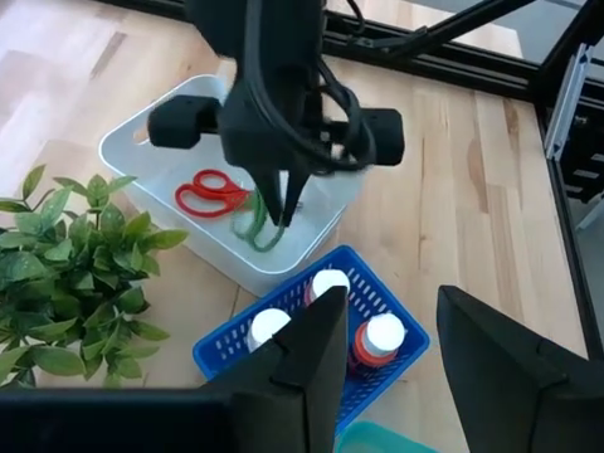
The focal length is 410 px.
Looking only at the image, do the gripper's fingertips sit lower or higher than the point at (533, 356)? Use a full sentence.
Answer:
In the image, the gripper's fingertips appear higher than the point at (533, 356).
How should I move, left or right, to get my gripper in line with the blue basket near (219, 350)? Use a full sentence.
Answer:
Relative to my fingers, the blue basket near (219, 350) is on my left.
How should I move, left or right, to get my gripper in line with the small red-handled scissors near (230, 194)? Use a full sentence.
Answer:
Relative to my fingers, the small red-handled scissors near (230, 194) is on my left.
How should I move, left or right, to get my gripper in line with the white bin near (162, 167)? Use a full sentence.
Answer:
Relative to my fingers, the white bin near (162, 167) is on my left.
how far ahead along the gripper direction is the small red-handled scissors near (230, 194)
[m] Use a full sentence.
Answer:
The gripper's remaining advance to be level with the small red-handled scissors near (230, 194) is 0.296 m.
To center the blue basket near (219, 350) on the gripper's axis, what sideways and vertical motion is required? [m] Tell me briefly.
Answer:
You'd move 0.115 m to the left and 0.133 m down.
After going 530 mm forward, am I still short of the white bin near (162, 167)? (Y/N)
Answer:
N
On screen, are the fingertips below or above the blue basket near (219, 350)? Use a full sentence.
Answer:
In the photo, the fingertips are above the blue basket near (219, 350).
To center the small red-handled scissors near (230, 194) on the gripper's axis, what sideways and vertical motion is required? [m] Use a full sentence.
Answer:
Move the gripper 0.138 m to the left and 0.049 m down.
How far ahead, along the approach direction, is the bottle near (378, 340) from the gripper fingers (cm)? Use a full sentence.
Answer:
Along the tool axis, the bottle near (378, 340) sits beyond the tool tip by 14.2 cm.
